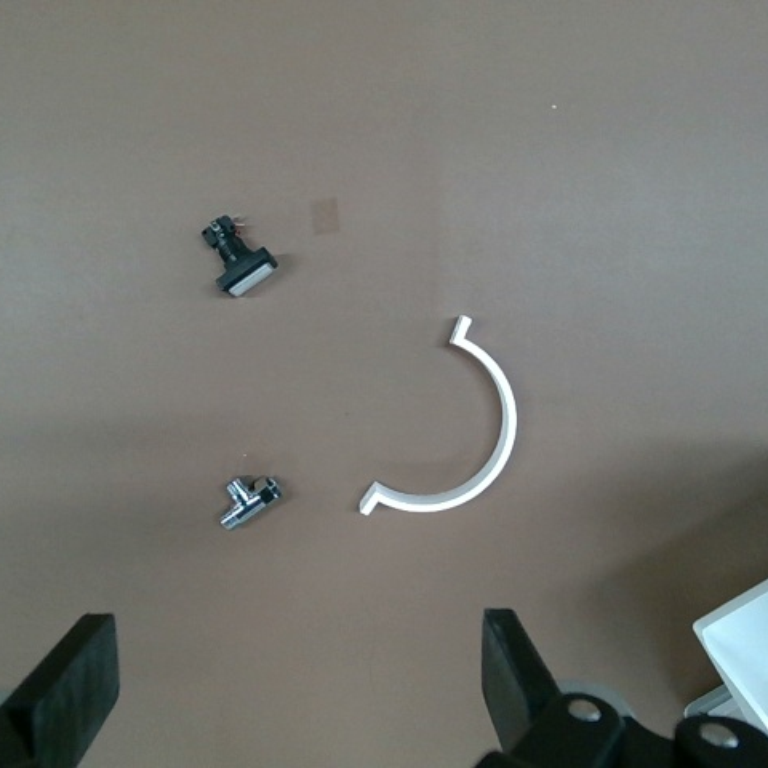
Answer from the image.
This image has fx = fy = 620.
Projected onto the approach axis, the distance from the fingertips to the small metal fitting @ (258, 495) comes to 38cm.
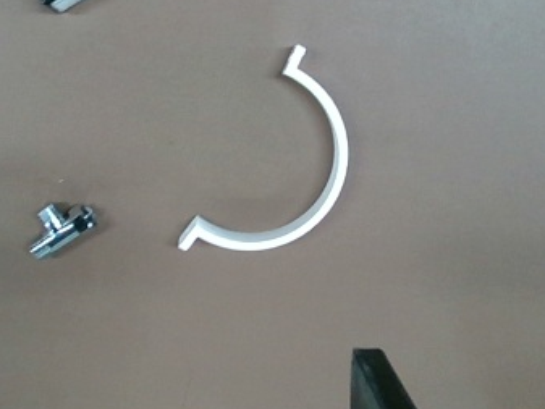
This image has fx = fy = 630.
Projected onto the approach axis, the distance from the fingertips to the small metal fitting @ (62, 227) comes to 36cm.
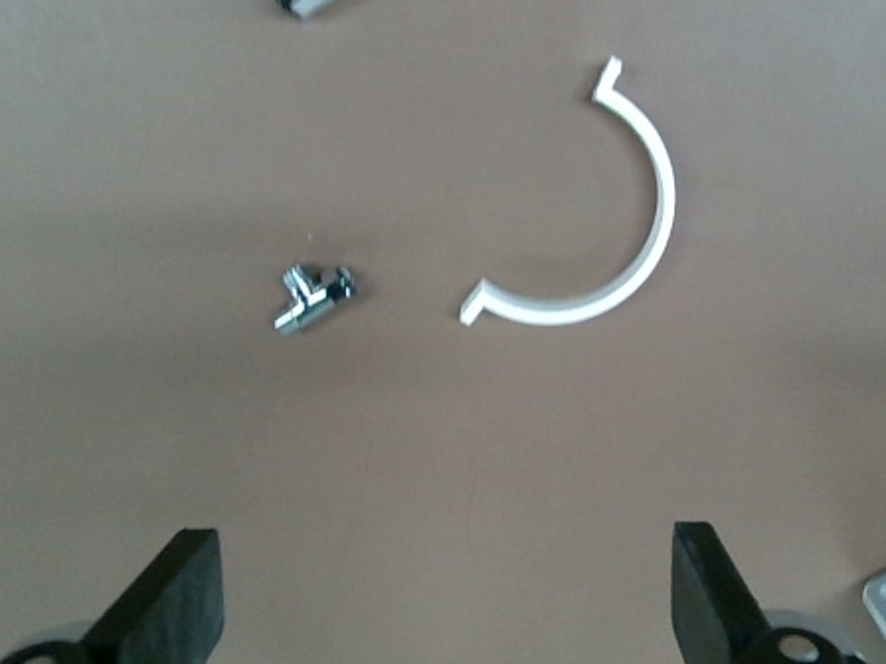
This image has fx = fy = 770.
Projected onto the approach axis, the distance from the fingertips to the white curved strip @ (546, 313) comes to 35cm.
